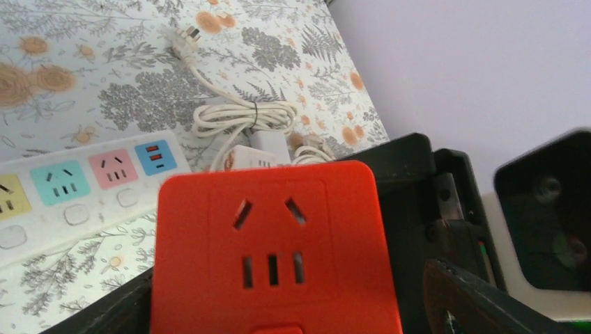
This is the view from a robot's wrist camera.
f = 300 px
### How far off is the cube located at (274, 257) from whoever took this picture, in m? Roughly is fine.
0.08 m

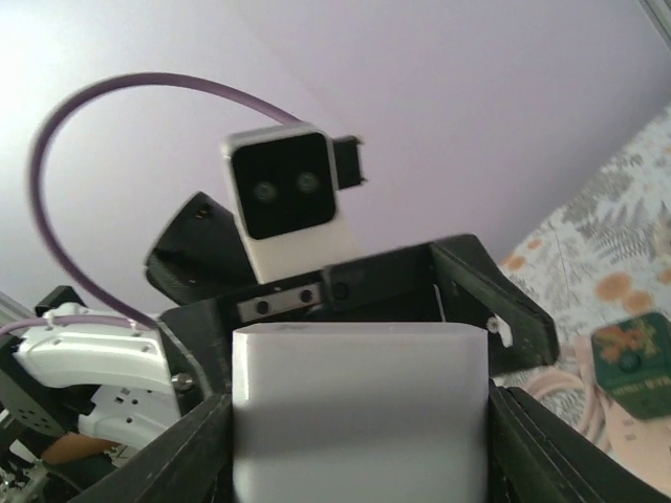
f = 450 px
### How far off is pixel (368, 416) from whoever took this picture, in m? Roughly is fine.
0.08 m

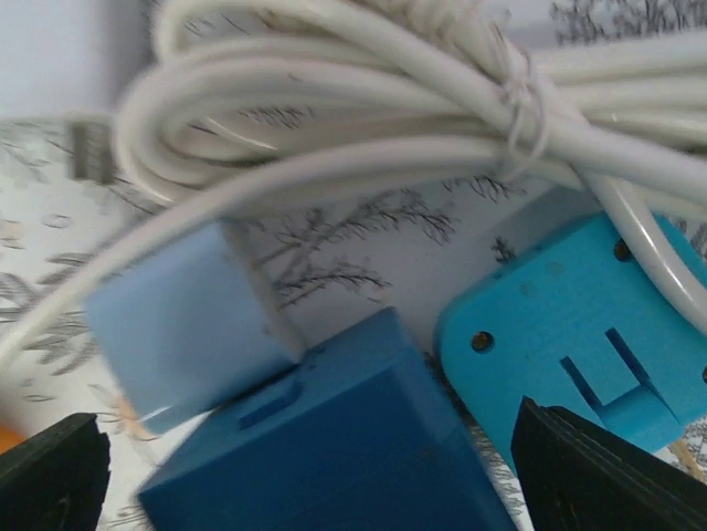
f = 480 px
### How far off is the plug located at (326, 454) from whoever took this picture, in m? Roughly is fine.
0.08 m

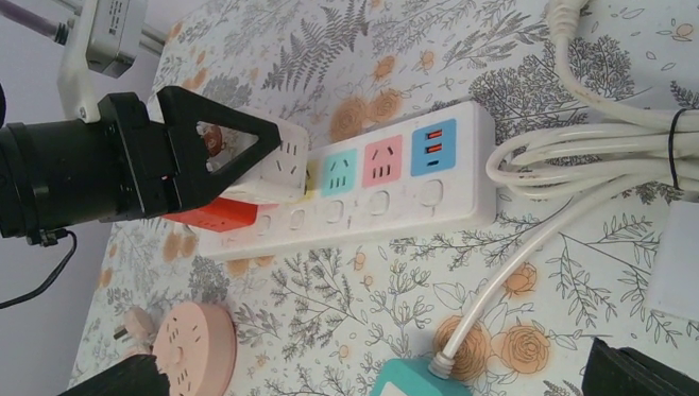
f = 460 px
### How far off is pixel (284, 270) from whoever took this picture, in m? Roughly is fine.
0.41 m

